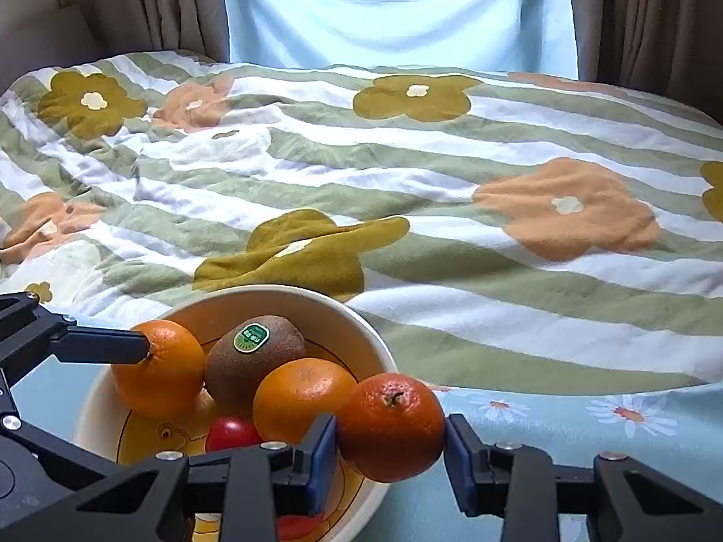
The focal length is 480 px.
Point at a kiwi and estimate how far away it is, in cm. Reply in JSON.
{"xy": [261, 343], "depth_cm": 26.6}
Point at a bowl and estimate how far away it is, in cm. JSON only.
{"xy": [112, 431], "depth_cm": 26.1}
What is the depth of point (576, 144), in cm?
80.3
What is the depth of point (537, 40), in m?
1.213
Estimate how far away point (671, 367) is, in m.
0.465
